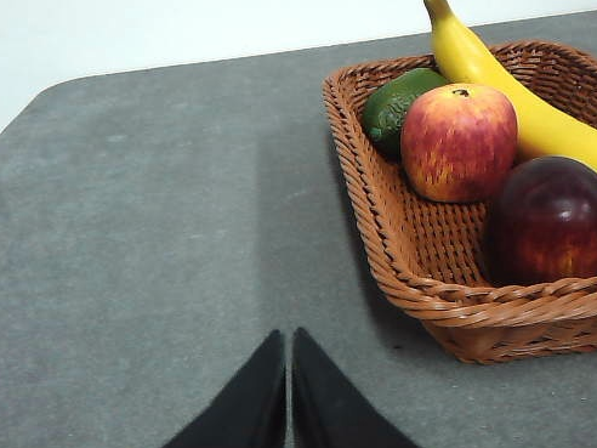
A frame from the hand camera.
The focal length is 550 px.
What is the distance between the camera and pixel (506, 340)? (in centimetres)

23.7 cm

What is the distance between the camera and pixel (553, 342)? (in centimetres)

24.4 cm

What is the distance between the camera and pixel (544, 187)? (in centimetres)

25.5 cm

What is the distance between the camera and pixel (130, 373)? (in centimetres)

27.7 cm

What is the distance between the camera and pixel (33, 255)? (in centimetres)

37.3 cm

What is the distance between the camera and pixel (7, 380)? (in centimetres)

28.2 cm

